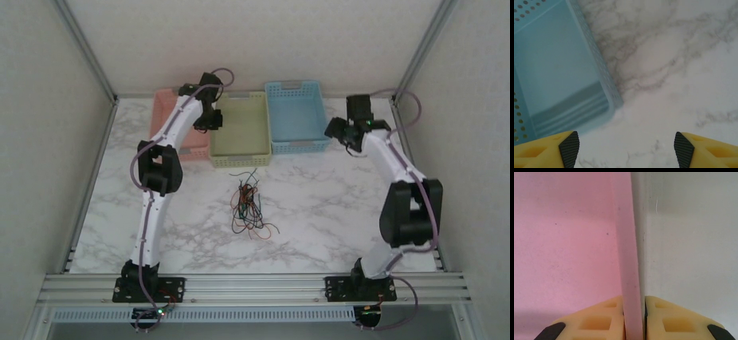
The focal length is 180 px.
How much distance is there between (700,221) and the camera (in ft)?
0.417

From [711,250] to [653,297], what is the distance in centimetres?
7.3

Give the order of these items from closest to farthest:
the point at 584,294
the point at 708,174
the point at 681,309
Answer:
1. the point at 681,309
2. the point at 708,174
3. the point at 584,294

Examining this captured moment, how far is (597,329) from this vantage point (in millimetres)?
72

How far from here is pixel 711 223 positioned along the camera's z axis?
5.01 inches

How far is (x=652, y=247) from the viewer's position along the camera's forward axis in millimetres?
133

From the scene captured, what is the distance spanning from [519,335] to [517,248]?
79mm

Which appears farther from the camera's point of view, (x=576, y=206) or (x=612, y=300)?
(x=576, y=206)

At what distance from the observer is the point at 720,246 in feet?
0.430

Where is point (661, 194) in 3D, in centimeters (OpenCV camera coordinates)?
(2.5, -4.4, 12.3)

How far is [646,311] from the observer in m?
0.077

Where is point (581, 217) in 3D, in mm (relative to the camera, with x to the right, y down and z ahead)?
(-33, -28, 132)

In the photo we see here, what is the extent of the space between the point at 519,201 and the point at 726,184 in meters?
0.150

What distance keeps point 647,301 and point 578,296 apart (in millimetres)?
82

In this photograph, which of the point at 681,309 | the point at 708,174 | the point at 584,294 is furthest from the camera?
the point at 584,294

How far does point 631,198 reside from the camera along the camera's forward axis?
0.054 meters

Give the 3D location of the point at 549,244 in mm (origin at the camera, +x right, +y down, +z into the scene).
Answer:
(-58, -9, 139)

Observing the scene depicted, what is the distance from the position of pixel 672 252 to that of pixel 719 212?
0.045 m

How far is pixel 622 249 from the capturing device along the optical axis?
57mm

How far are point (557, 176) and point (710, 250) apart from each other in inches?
4.88

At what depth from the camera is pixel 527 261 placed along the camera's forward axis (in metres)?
0.143

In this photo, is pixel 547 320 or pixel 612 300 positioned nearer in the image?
pixel 612 300
